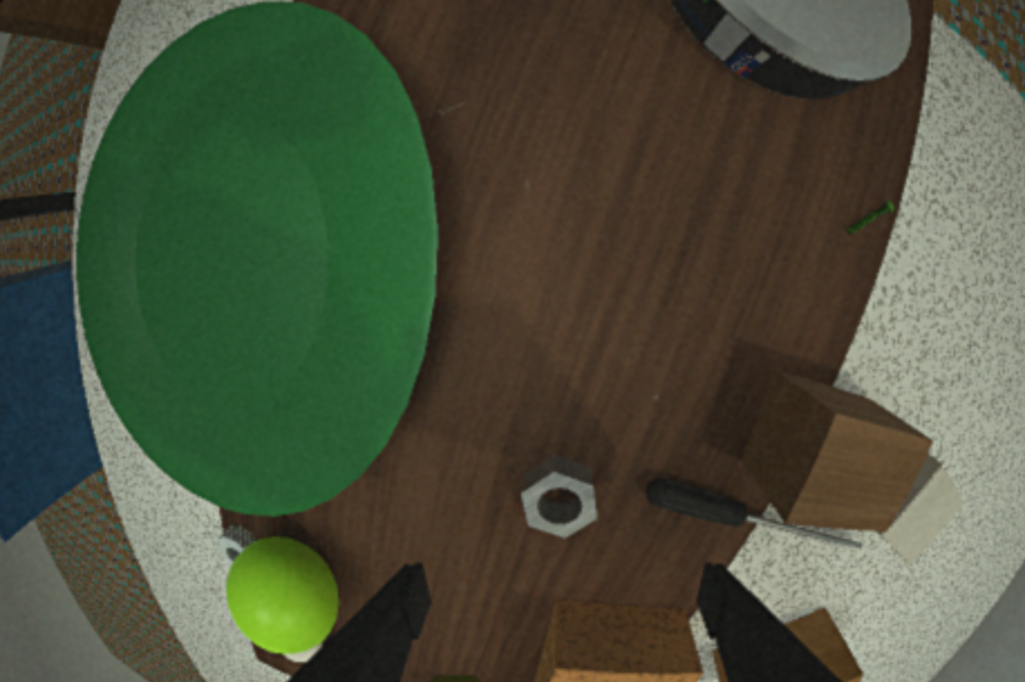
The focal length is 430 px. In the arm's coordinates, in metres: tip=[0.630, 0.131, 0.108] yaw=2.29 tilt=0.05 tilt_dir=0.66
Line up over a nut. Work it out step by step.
Nut: at (558, 513)
Where the gripper would land: (564, 487)
Gap right in the picture: about -0.002 m
Gap up in the picture: about -0.008 m
Picture right, in the arm's axes = (cos(yaw), sin(yaw)) = (cos(2.29), sin(2.29)) = (-0.659, 0.752)
Picture up, in the arm's axes = (-sin(yaw), cos(yaw)) = (-0.752, -0.659)
Move = gap right * picture right + gap up * picture up = -0.002 * (-0.659, 0.752) + (-0.008) * (-0.752, -0.659) = (0.007, 0.004) m
Goal = tip + move = (0.630, 0.131) + (0.007, 0.004) = (0.637, 0.135) m
Distance to move = sqrt(0.007^2 + 0.004^2) = 0.008 m
Already lined up (within 0.02 m)? 0.008 < 0.02, so yes
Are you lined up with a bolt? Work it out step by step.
Bolt: at (871, 218)
Where the gripper would land: (564, 487)
Gap right in the picture: about 0.116 m
Gap up in the picture: about 0.111 m
Picture right, in the arm's axes = (cos(yaw), sin(yaw)) = (cos(2.29), sin(2.29)) = (-0.659, 0.752)
Picture up, in the arm's axes = (-sin(yaw), cos(yaw)) = (-0.752, -0.659)
Move = gap right * picture right + gap up * picture up = 0.116 * (-0.659, 0.752) + 0.111 * (-0.752, -0.659) = (-0.160, 0.014) m
Goal = tip + move = (0.630, 0.131) + (-0.160, 0.014) = (0.470, 0.145) m
Distance to move = sqrt((-0.160)^2 + 0.014^2) = 0.161 m
Lined up (within 0.02 m)? 0.161 >= 0.02, so no
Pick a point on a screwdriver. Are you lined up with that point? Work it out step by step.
Screwdriver: at (721, 508)
Where the gripper would land: (564, 487)
Gap right in the picture: about 0.062 m
Gap up in the picture: about -0.005 m
Picture right, in the arm's axes = (cos(yaw), sin(yaw)) = (cos(2.29), sin(2.29)) = (-0.659, 0.752)
Picture up, in the arm's axes = (-sin(yaw), cos(yaw)) = (-0.752, -0.659)
Move = gap right * picture right + gap up * picture up = 0.062 * (-0.659, 0.752) + (-0.005) * (-0.752, -0.659) = (-0.037, 0.050) m
Goal = tip + move = (0.630, 0.131) + (-0.037, 0.050) = (0.593, 0.181) m
Distance to move = sqrt((-0.037)^2 + 0.050^2) = 0.062 m
Lined up (within 0.02 m)? 0.062 >= 0.02, so no
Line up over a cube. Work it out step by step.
Cube: at (923, 510)
Where the gripper would land: (564, 487)
Gap right in the picture: about 0.149 m
Gap up in the picture: about 0.001 m
Picture right, in the arm's axes = (cos(yaw), sin(yaw)) = (cos(2.29), sin(2.29)) = (-0.659, 0.752)
Picture up, in the arm's axes = (-sin(yaw), cos(yaw)) = (-0.752, -0.659)
Move = gap right * picture right + gap up * picture up = 0.149 * (-0.659, 0.752) + 0.001 * (-0.752, -0.659) = (-0.099, 0.111) m
Goal = tip + move = (0.630, 0.131) + (-0.099, 0.111) = (0.531, 0.242) m
Distance to move = sqrt((-0.099)^2 + 0.111^2) = 0.149 m
Already lined up (within 0.02 m)? 0.149 >= 0.02, so no
